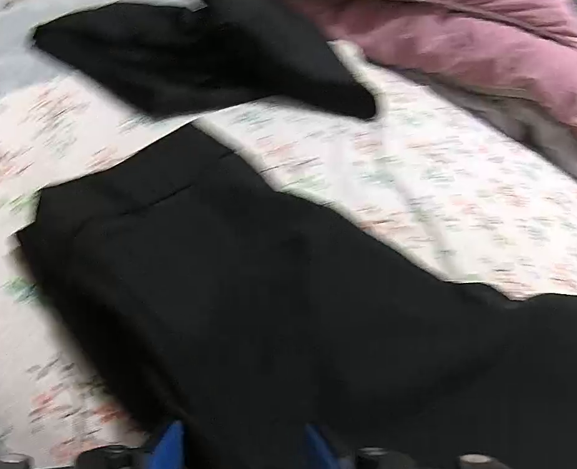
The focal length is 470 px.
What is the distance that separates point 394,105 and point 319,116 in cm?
15.7

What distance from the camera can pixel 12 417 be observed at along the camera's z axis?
0.484 ft

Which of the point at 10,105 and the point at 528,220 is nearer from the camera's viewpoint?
the point at 10,105

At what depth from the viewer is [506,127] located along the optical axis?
705mm

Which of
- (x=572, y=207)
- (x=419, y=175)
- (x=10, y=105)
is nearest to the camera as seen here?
(x=10, y=105)

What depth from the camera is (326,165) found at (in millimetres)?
383

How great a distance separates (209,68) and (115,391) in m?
0.345

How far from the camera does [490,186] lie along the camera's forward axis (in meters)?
0.486

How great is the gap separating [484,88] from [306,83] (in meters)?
0.391

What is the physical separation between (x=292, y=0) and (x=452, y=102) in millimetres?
309

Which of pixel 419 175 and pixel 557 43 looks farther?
pixel 557 43

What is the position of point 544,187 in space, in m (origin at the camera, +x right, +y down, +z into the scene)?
(0.349, -0.078, 0.570)

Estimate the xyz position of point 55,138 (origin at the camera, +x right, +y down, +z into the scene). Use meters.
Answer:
(-0.162, -0.074, 0.298)

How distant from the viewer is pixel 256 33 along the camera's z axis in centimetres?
42.0

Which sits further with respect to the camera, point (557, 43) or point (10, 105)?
point (557, 43)

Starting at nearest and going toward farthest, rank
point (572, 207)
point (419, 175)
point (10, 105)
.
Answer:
point (10, 105) → point (419, 175) → point (572, 207)

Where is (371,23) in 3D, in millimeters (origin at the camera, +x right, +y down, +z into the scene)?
(143, -359, 720)

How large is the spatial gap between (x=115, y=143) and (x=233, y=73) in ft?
0.558

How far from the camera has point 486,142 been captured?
602mm

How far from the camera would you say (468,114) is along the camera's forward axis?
0.691 metres

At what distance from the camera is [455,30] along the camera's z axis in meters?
0.679

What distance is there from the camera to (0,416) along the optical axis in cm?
14.6

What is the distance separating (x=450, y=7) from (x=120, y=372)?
2.479ft
